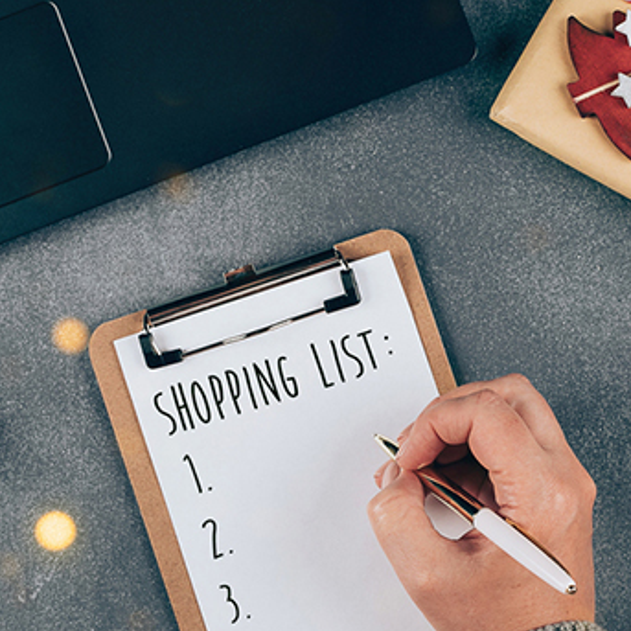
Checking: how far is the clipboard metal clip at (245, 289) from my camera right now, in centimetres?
51.7 centimetres

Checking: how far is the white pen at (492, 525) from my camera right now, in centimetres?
42.0 centimetres

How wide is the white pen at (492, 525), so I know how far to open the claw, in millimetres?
11 millimetres

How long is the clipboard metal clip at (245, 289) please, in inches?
4.5 inches

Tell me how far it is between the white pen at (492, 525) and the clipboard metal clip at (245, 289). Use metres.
0.180 metres

